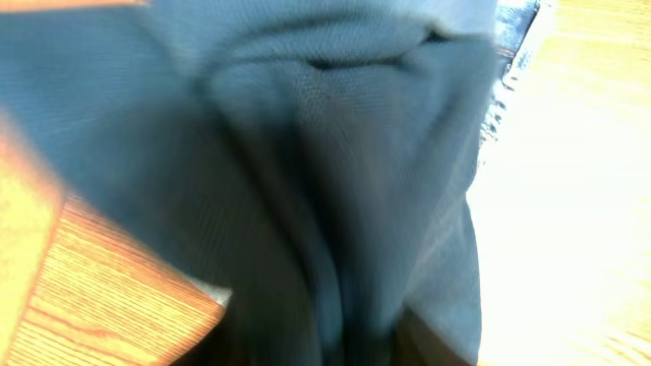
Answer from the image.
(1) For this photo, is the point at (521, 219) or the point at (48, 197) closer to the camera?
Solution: The point at (521, 219)
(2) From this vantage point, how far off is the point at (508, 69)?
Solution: Approx. 10.3 inches
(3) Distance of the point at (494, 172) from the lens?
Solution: Approx. 10.2 inches
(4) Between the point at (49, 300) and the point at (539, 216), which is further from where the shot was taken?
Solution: The point at (49, 300)
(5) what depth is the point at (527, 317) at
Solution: Approx. 9.7 inches
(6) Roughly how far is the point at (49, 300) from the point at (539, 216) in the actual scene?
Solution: Approx. 17.5 inches
